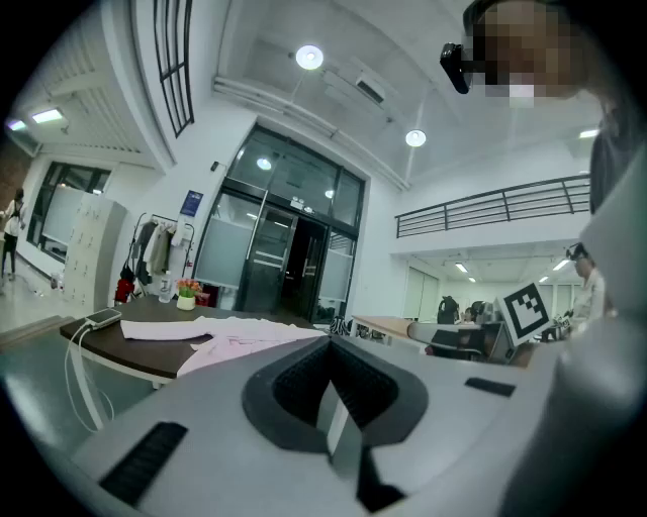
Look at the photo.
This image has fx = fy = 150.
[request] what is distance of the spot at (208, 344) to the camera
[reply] about 43.7 centimeters
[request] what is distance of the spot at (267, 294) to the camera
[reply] about 298.2 centimeters
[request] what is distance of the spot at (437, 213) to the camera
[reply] about 352.4 centimeters
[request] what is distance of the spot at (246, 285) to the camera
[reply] about 278.8 centimeters
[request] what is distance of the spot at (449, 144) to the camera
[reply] about 282.2 centimeters
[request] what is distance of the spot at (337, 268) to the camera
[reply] about 390.4 centimeters
